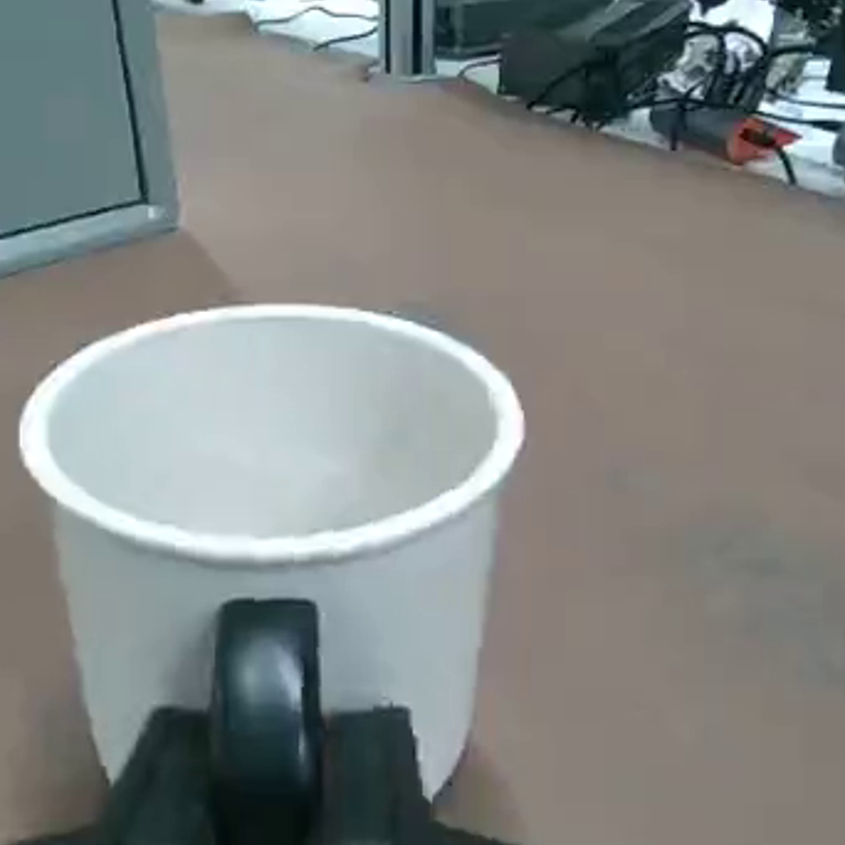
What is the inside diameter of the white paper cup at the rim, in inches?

3 inches

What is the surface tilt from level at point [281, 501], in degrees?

74°

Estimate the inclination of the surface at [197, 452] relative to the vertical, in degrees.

14°

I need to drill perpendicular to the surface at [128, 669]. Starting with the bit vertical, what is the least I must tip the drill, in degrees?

87°

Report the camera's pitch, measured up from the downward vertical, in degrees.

61°

